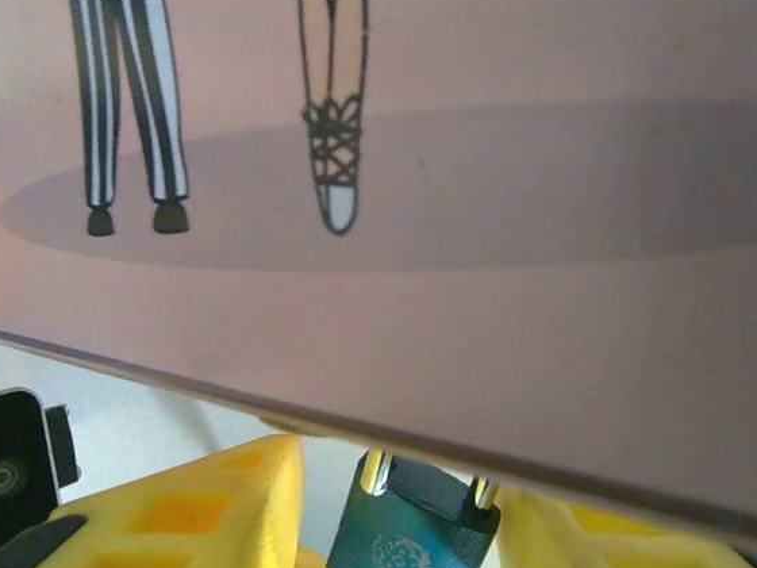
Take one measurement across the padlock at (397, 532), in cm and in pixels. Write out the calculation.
Real size ≈ 2.4 cm
Endpoints: (342, 516), (484, 559)
Size in pixels = √((484 - 342)² + (559 - 516)²) = 148 px
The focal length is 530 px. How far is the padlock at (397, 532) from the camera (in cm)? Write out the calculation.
Depth = focal length · real size / size in pixels = 530 · 2.4 / 148 = 8.6 cm
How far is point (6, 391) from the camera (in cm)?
13.6
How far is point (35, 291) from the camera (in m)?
0.08
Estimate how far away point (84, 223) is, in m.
0.07
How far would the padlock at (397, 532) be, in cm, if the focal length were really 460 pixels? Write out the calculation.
Depth = focal length · real size / size in pixels = 460 · 2.4 / 148 = 7.5 cm
